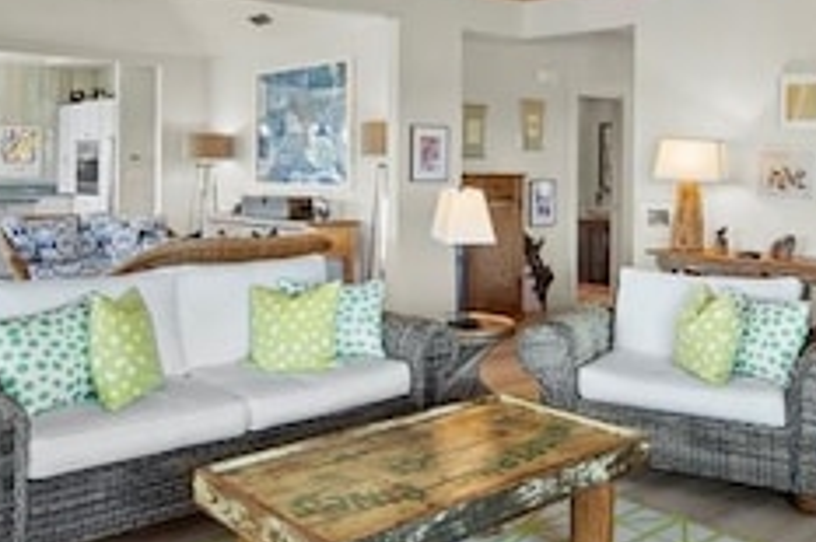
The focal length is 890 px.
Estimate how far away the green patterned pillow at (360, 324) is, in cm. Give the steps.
Edges: (358, 282), (360, 358)
Real span ≈ 34.5 cm
Span in pixels = √((360 - 358)² + (358 - 282)²) = 76 px
Depth = focal length · real span / span in pixels = 890 · 34.5 / 76 = 404.0 cm
